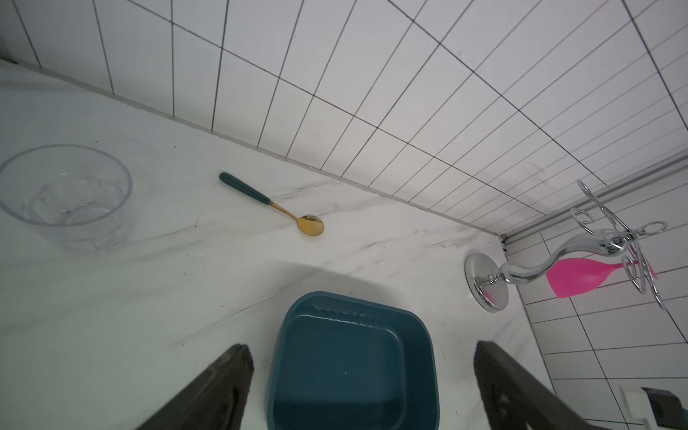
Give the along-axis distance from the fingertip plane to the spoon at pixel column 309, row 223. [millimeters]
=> 323 mm
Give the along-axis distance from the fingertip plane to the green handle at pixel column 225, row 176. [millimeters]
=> 314 mm
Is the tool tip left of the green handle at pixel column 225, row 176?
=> nope
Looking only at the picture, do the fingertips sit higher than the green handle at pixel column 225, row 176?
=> nope
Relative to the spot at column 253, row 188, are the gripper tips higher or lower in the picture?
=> lower
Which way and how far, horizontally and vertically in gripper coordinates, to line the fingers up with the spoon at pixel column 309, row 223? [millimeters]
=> left: 82 mm; down: 121 mm
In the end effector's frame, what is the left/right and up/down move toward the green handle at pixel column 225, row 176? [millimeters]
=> left: 210 mm; down: 35 mm
